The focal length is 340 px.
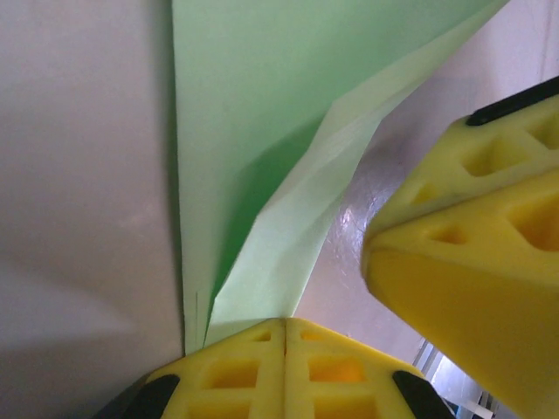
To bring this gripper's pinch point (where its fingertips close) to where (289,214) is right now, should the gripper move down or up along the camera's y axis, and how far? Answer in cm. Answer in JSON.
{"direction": "up", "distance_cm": 3.4}

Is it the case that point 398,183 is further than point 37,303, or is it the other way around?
point 398,183

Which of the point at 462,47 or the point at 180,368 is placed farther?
the point at 462,47

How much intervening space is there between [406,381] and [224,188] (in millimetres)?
49

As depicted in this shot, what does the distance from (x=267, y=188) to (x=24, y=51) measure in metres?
0.048

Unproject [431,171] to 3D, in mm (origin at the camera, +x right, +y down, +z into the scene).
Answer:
(30, -7, 68)

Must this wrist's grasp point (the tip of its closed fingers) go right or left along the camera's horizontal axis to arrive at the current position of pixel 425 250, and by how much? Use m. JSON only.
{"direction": "right", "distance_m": 0.021}

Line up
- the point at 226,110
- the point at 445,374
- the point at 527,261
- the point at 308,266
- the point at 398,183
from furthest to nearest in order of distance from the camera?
1. the point at 445,374
2. the point at 398,183
3. the point at 308,266
4. the point at 226,110
5. the point at 527,261

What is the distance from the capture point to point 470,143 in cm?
6.9

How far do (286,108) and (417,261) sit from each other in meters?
0.043

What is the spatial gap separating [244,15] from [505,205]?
0.054 meters

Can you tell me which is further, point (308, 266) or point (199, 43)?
point (308, 266)

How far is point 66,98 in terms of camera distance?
45 millimetres

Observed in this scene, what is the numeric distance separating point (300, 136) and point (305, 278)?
41mm

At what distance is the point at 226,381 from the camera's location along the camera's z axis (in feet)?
0.235

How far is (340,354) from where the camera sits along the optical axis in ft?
0.233

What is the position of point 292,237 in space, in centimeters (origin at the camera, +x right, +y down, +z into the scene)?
(0.3, 0.7, 8.9)

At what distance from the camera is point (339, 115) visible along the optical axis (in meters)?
0.091

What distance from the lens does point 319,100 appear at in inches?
3.29

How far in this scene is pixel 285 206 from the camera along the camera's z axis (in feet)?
0.274

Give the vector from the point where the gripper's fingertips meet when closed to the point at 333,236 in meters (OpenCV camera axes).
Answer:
(0.015, -0.026, 0.011)

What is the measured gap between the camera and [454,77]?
0.484 ft

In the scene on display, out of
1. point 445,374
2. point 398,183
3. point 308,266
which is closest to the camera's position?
point 308,266

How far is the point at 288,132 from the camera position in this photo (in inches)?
3.08

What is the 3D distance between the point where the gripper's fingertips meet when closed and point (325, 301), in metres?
0.022

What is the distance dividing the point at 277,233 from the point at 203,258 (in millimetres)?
21

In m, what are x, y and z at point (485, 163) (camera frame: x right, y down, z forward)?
(0.042, -0.009, 0.069)
